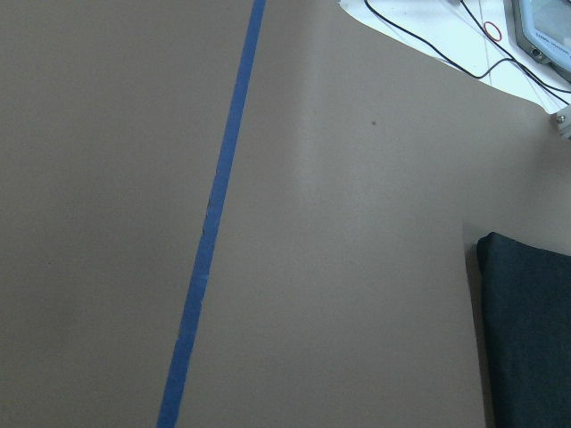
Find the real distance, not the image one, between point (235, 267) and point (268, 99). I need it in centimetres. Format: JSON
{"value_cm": 14.0}
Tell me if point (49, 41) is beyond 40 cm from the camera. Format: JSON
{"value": false}
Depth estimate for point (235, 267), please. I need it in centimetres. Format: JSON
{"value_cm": 26.6}
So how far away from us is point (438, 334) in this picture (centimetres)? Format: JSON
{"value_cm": 31.1}
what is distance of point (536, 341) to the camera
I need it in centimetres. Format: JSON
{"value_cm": 34.3}
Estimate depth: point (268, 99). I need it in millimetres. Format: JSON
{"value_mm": 326}
